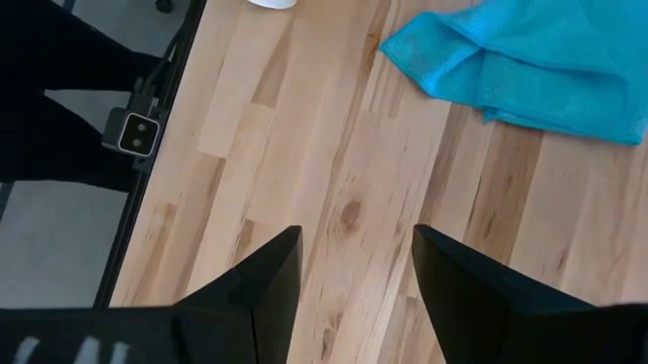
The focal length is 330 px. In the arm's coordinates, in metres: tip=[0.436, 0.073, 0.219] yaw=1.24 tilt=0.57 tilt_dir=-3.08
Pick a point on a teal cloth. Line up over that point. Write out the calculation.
Teal cloth: pixel (539, 61)
Spot straight below the gripper: (396, 237)
Gap right in the image ≈ 0.132 m
Gap up in the image ≈ 0.155 m
Image right, in the arm's axes = (cos(yaw), sin(yaw)) = (cos(1.24), sin(1.24)) = (0.325, 0.946)
Image up, in the arm's axes = (-sin(yaw), cos(yaw)) = (-0.946, 0.325)
Move = gap right · image right + gap up · image up = 0.132 · (0.325, 0.946) + 0.155 · (-0.946, 0.325) = (-0.104, 0.175) m
New position = tip + move = (0.436, 0.073) + (-0.104, 0.175) = (0.332, 0.248) m
Length of the move = √((-0.104)² + 0.175²) = 0.204 m
Lined up before the move (within 0.02 m)? 0.204 ≥ 0.02, so no
